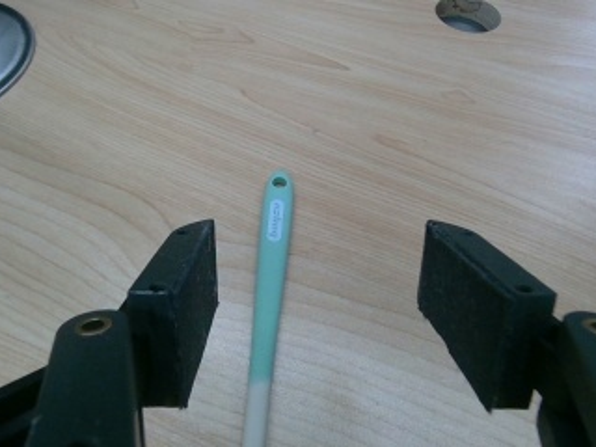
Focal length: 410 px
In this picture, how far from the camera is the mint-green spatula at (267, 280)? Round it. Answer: About 18 cm.
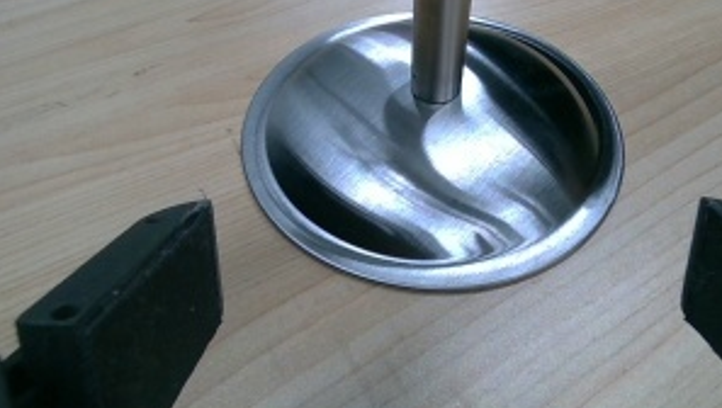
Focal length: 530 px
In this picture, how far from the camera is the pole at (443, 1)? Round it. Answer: About 16 cm.
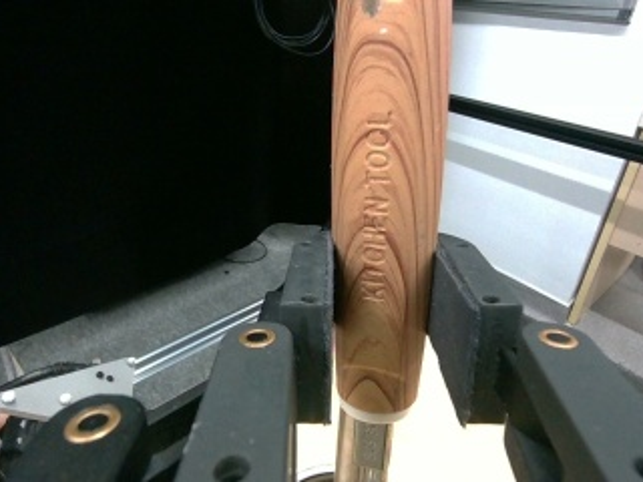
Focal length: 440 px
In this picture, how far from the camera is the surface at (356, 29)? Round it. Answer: About 8 cm.
